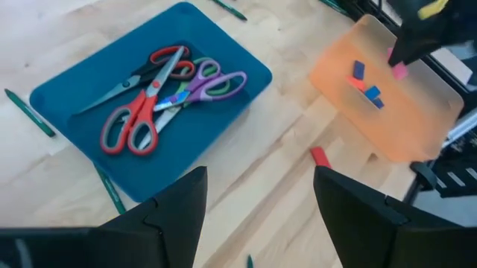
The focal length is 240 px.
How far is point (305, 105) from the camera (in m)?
0.438
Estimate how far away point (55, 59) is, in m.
0.347
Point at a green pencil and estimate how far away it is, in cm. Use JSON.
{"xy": [105, 179], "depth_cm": 30.7}
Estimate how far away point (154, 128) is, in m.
0.325
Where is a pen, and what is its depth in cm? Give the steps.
Location: (12, 96)
Opposite edges: (5, 89), (54, 136)
Span in the image = √((54 - 5)² + (136 - 89)²) = 68 px
Actual span ≈ 9.0 cm
Depth = focal length · actual span / span in the image = 240 · 9.0 / 68 = 31.8 cm
